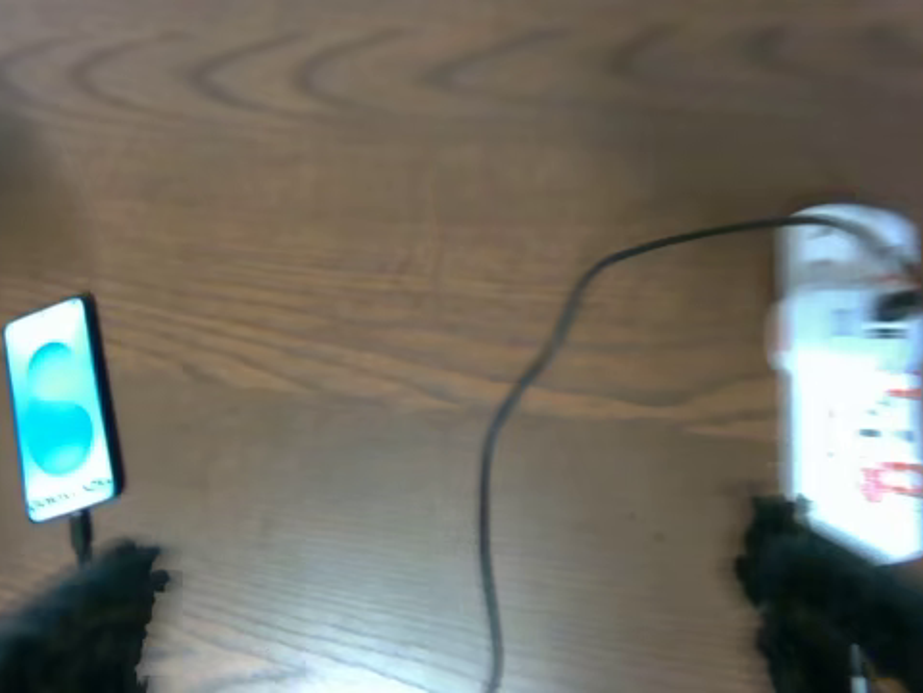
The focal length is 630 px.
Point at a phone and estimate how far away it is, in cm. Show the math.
Location: (72, 472)
Edges: (44, 308), (78, 510)
Size in the image = √((78 - 44)² + (510 - 308)²) = 205 px
Actual size ≈ 15.6 cm
Distance from the camera = focal length · actual size / size in the image = 630 · 15.6 / 205 = 47.9 cm
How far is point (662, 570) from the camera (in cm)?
37.6
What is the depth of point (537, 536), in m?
0.39
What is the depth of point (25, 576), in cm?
44.5
